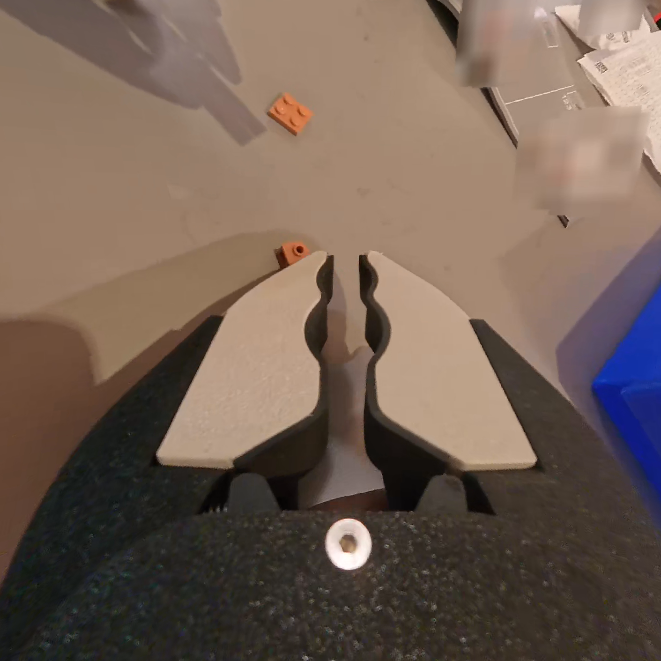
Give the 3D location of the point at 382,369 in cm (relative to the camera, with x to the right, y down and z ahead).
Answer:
(1.2, 0.7, 8.2)

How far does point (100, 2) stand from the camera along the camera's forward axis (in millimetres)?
141

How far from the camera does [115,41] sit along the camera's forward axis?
141mm

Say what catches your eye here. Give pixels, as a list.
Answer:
- tiny orange brick (293, 251)

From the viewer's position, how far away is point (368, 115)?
0.190 m

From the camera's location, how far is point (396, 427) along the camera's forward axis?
0.071m

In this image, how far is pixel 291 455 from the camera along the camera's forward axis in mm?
73

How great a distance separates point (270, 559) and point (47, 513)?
3.5 centimetres

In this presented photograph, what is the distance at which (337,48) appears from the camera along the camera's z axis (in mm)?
190

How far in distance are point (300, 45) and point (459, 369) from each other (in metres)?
0.190

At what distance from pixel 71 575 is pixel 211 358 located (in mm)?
40

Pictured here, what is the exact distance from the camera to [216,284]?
5.56 inches

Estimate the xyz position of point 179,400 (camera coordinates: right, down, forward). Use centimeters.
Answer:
(-2.9, 1.3, 7.7)

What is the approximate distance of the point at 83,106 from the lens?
0.132m

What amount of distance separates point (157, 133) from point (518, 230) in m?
0.202
